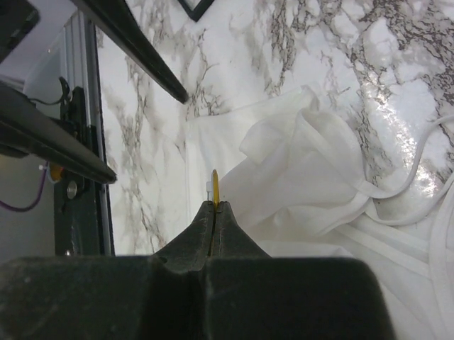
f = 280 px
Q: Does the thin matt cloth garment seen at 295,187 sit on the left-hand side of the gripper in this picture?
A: Nope.
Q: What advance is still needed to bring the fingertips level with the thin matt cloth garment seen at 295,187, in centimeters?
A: About 3.1 cm.
